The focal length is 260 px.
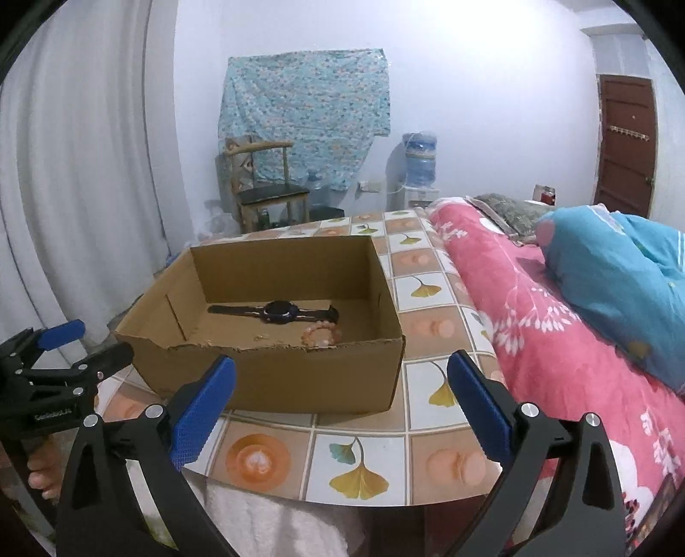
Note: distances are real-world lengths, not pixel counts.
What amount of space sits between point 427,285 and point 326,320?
189mm

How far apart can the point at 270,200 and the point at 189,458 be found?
1.443 meters

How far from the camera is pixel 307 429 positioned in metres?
0.246

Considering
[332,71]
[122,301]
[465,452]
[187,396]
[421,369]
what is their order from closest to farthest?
[187,396], [465,452], [421,369], [122,301], [332,71]

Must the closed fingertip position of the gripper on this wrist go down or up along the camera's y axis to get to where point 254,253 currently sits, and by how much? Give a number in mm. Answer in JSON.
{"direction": "up", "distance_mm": 83}

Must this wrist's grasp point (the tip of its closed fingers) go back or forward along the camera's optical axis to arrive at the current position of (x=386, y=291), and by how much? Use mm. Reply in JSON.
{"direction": "forward", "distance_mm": 145}

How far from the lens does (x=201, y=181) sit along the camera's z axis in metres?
1.637

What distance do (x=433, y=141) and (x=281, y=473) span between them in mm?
1941

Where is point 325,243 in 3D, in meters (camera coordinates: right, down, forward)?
(-0.020, -0.060, 0.391)

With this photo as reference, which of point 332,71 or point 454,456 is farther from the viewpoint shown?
point 332,71

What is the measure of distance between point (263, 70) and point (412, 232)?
6.201 feet

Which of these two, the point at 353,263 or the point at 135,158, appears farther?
the point at 135,158

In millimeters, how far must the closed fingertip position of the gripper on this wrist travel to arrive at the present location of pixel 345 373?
99

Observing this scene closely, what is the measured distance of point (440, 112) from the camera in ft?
5.256

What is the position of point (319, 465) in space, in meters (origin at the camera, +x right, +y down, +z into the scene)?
(-0.019, 0.176, 0.209)

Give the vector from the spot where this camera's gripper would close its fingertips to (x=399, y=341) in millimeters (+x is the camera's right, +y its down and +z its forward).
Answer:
(47, 10, 74)

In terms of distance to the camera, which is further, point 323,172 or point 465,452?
point 323,172

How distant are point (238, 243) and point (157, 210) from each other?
1.645m

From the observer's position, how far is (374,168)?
6.207 feet

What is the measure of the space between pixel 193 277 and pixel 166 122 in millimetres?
1560

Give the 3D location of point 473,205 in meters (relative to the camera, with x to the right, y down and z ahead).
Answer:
(0.432, -0.249, 0.745)

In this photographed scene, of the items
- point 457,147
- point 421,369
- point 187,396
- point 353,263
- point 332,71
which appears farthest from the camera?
point 457,147

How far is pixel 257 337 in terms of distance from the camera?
0.365 meters

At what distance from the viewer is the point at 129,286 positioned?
1.215m

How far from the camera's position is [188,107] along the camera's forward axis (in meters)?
1.270

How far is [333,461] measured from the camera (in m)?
0.213

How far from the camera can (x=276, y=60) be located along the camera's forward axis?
1432 mm
